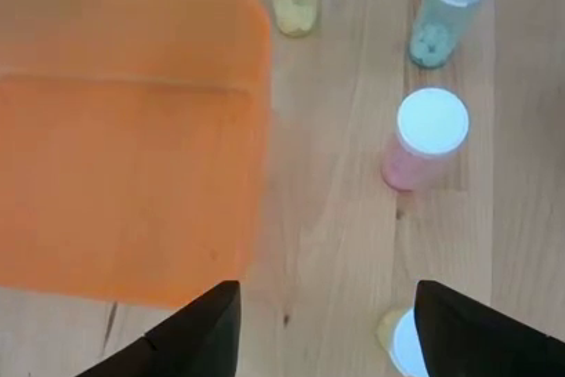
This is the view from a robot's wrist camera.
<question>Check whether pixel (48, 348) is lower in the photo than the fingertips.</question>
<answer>Yes.</answer>
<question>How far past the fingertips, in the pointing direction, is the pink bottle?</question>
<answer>The pink bottle: 3 inches.</answer>
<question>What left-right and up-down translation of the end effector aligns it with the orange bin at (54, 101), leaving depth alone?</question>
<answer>I'd say 6 inches left and 1 inch up.</answer>
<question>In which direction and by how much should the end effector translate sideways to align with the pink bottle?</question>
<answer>Estimate: 2 inches right.</answer>
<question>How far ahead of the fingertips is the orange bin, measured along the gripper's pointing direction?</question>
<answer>Roughly 6 inches.</answer>
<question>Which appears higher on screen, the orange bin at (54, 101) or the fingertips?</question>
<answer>In the 2D image, the orange bin at (54, 101) appears higher than the fingertips.</answer>
